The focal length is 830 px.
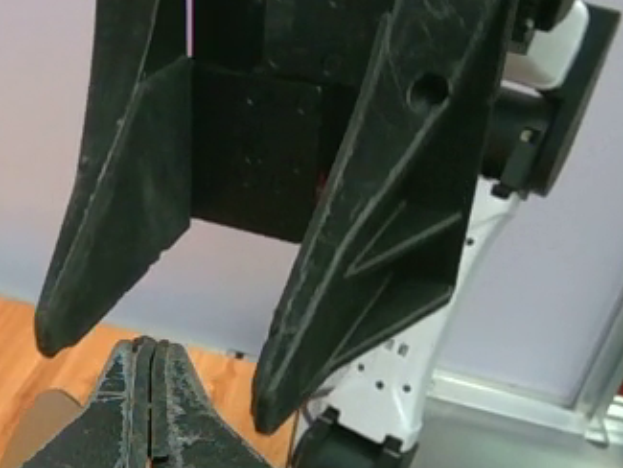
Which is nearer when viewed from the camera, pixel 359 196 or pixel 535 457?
pixel 359 196

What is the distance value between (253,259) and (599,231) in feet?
1.12

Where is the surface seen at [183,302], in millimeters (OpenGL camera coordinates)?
(-148, -78, -936)

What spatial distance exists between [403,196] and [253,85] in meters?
0.05

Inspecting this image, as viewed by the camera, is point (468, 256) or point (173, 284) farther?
point (173, 284)

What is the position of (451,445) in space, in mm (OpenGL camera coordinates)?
(134, -210, -851)

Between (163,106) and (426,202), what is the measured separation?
71mm

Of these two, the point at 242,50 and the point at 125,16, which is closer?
the point at 125,16

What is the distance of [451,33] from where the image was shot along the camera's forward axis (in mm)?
186

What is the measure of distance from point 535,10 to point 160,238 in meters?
0.18

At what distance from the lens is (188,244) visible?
90.7 cm

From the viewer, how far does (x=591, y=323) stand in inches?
35.71

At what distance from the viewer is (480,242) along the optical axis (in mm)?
577

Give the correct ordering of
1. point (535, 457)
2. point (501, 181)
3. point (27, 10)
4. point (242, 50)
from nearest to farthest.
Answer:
point (242, 50), point (501, 181), point (27, 10), point (535, 457)

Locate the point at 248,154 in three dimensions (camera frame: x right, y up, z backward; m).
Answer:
(-0.019, 0.022, -0.236)

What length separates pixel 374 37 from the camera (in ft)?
0.62

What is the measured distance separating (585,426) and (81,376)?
52.7 centimetres

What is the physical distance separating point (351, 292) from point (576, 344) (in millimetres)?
777

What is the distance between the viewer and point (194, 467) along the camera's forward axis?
0.09 metres

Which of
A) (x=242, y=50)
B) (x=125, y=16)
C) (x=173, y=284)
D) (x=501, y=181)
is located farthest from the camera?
(x=173, y=284)

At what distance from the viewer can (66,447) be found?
0.299ft

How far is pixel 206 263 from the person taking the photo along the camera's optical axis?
3.001ft

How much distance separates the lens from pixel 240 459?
9.2 centimetres
